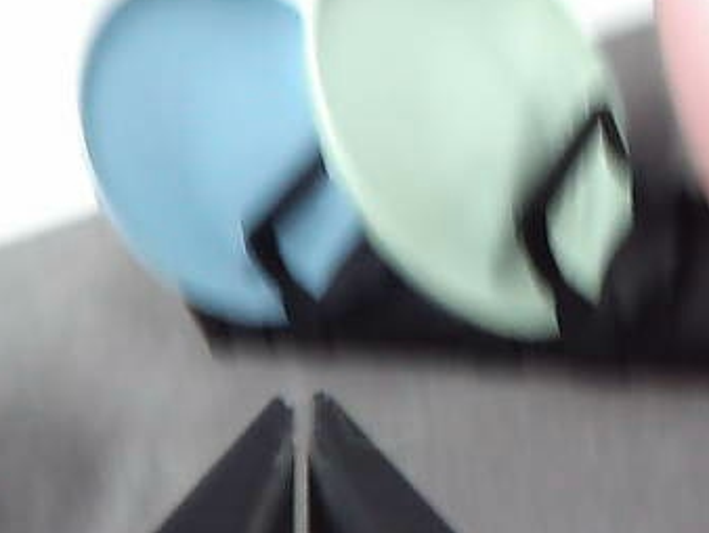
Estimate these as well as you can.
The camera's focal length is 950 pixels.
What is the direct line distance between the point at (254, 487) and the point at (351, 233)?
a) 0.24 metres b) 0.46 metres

b)

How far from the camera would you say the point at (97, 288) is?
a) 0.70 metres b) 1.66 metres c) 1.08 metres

a)

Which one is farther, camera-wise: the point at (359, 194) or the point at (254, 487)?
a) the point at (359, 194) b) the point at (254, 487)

a)

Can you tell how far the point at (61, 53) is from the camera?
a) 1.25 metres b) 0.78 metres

b)

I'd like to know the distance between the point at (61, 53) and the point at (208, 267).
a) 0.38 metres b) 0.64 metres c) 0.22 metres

a)

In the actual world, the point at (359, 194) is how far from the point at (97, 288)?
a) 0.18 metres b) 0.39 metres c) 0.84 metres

b)

